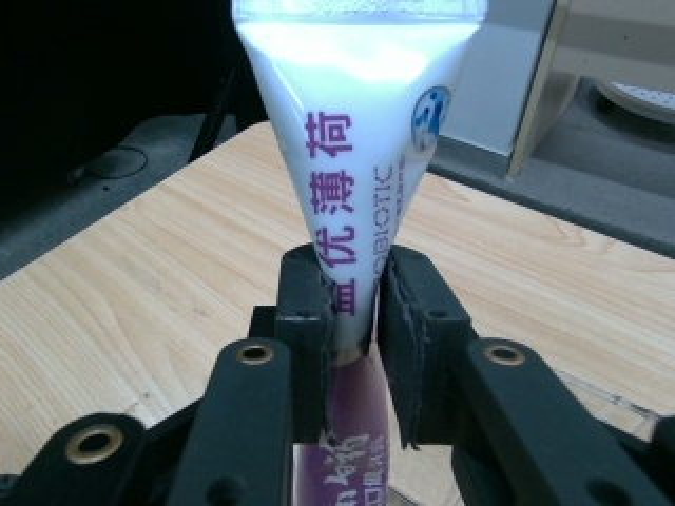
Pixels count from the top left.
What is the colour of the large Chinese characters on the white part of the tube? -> Purple
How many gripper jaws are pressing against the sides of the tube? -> Two jaws
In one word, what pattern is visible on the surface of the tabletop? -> Woodgrain
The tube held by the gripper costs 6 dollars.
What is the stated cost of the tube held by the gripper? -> The tube costs 6 dollars.
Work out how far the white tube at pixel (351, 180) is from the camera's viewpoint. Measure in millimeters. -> 80 mm, roughly.
